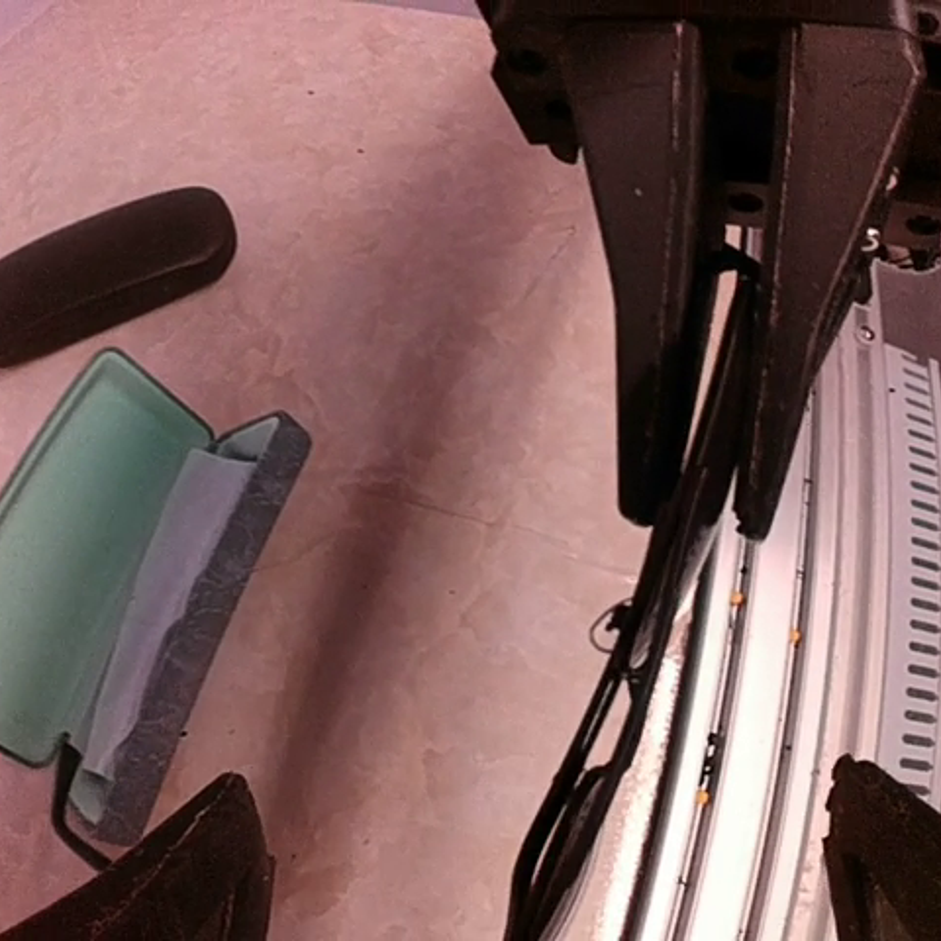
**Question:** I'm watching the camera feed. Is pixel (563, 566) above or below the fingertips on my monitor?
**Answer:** Above.

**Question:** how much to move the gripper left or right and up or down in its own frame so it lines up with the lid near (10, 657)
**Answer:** Left: 7.7 in and down: 2.5 in.

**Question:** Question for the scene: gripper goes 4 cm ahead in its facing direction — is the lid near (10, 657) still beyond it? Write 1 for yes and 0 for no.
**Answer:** 1

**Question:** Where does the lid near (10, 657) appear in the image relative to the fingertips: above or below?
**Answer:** Above.

